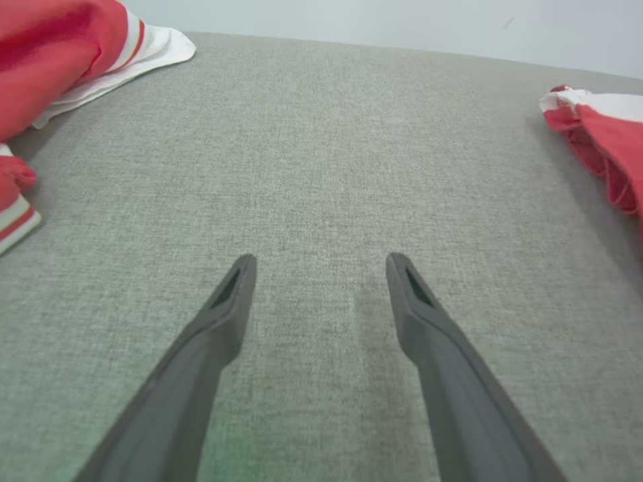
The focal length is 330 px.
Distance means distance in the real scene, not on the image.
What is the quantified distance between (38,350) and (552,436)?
165 mm

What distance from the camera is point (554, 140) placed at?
7.72 inches

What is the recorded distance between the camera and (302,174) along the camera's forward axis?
0.156m

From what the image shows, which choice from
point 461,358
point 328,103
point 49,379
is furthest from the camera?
point 328,103

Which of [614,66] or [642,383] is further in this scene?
[614,66]

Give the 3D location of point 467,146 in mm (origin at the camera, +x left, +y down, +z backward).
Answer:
(-80, -52, -181)

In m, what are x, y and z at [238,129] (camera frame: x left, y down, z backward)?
(0.044, -0.059, -0.176)

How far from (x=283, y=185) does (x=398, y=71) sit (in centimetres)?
16.1

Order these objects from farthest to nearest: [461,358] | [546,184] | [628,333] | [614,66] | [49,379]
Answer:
[614,66]
[546,184]
[628,333]
[49,379]
[461,358]

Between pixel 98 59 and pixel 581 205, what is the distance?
27.9 cm

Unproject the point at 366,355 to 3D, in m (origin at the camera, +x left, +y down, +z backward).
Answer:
(-0.015, 0.038, -0.106)

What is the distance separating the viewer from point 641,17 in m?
0.447

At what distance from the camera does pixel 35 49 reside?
0.564 ft

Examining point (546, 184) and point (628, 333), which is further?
point (546, 184)

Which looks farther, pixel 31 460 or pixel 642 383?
pixel 642 383

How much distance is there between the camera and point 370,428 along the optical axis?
0.309 ft

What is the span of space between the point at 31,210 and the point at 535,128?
0.867 ft

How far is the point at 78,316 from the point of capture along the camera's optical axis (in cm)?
10.6

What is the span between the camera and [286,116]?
18.9cm

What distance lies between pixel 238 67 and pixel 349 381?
0.732ft

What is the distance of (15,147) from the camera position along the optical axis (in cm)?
15.6

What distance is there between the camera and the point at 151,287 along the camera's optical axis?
114 mm

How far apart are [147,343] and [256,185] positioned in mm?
79
